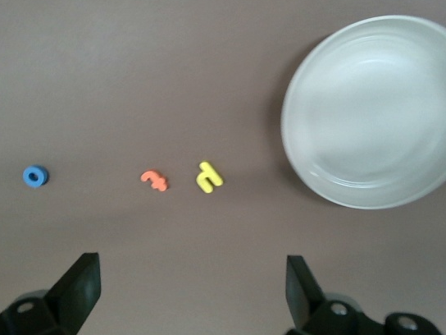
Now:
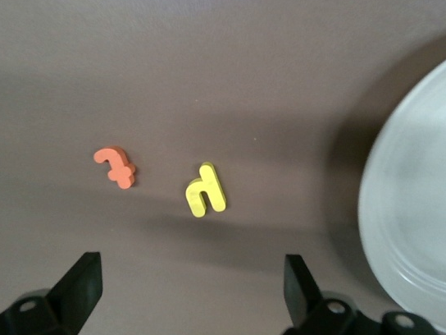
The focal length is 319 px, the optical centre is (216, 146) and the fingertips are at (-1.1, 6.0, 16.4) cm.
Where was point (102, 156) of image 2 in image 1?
[145, 176]
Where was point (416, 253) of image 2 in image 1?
[336, 170]
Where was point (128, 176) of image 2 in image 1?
[163, 183]
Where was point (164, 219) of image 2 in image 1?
[190, 201]
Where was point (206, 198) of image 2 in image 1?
[210, 180]
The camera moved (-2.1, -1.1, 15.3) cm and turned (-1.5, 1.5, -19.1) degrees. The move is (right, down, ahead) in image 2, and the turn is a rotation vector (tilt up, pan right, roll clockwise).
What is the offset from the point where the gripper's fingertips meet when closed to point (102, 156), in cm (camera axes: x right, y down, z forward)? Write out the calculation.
Same point in image 1: (145, 176)
Lens distortion: small
Without the rotation = (145, 176) rotated by (1.5, -1.5, 19.1) degrees = (132, 142)
Shift in x = 132 - 102 = 30 px
Pixels from centre = 132 - 216 = -84 px
Depth = (focal length × move right - pixels from centre × move ahead) / shift = (319 × (-2.1) - (-84) × 15.3) / 30 = (-669.9 - (-1285.2)) / 30 = 615.3 / 30 = 20.5 cm
Right of the camera = (x - centre x) × depth / focal length = (102 - 216) × 20.5 / 319 = -7.3 cm
Down from the camera = (y - centre y) × depth / focal length = (156 - 146) × 20.5 / 319 = 0.6 cm
From the fingertips = (right, down, depth) - fingertips = (-7.3, 0.6, 20.5) - (-1.1, 6.0, 16.4) = (-6.2, -5.4, 4.1) cm
Between the fingers? no
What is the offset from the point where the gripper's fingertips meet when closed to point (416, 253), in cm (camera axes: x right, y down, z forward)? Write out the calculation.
Same point in image 1: (336, 170)
Lens distortion: small
Without the rotation = (336, 170) rotated by (1.5, -1.5, 19.1) degrees = (313, 198)
Shift in x = 313 - 416 = -103 px
Pixels from centre = 313 - 216 = 97 px
Depth = (focal length × move right - pixels from centre × move ahead) / shift = (319 × (-2.1) - 97 × 15.3) / (-103) = (-669.9 - 1484.1) / (-103) = -2154 / (-103) = 20.9 cm
Right of the camera ≈ 13.3 cm
Down from the camera ≈ 7.1 cm
From the fingertips = (right, down, depth) - fingertips = (13.3, 7.1, 20.9) - (-1.1, 6.0, 16.4) = (14.4, 1.1, 4.5) cm
Between the fingers? no
